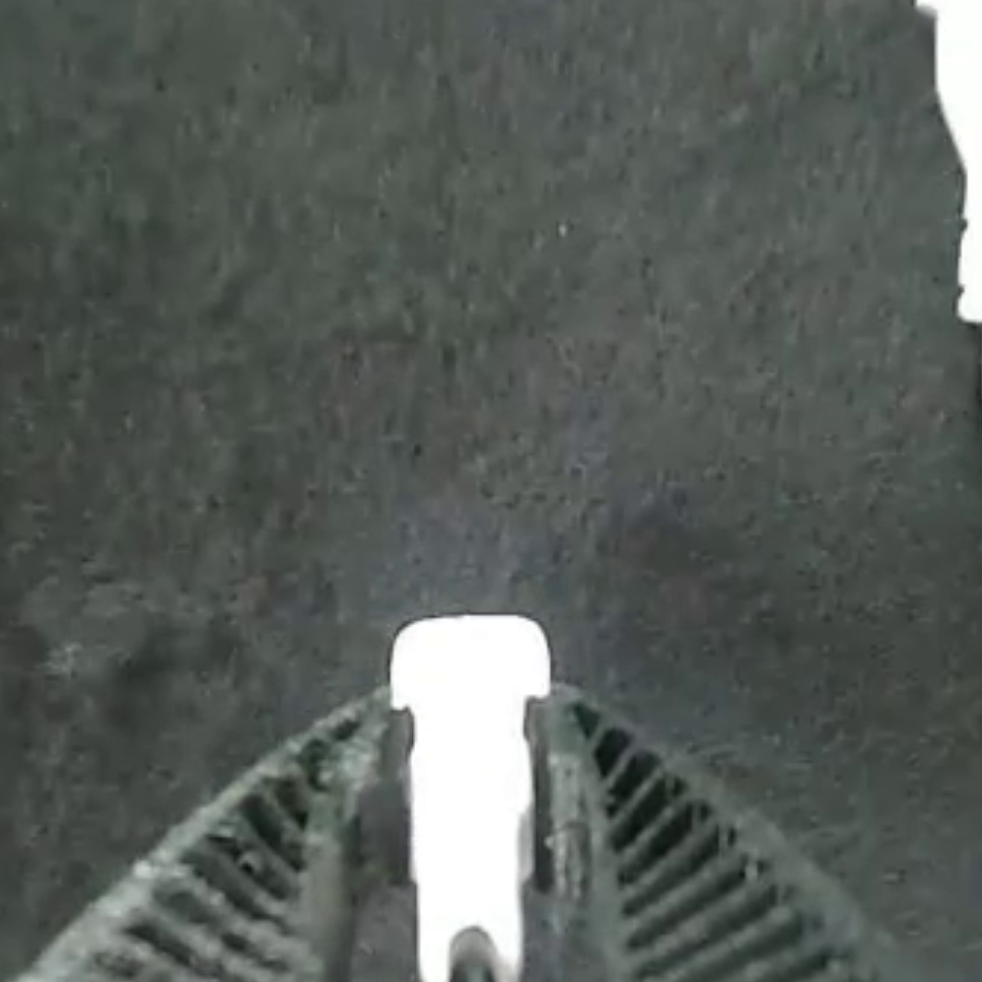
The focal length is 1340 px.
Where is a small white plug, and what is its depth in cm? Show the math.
Location: (468, 672)
Endpoints: (470, 616), (470, 927)
Apparent size = 927 − 616 = 311 px
Actual size ≈ 3.0 cm
Depth = focal length × actual size ÷ apparent size = 1340 × 3.0 ÷ 311 = 12.9 cm
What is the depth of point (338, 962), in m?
0.10
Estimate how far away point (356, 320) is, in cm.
15.6
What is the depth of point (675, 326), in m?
0.16
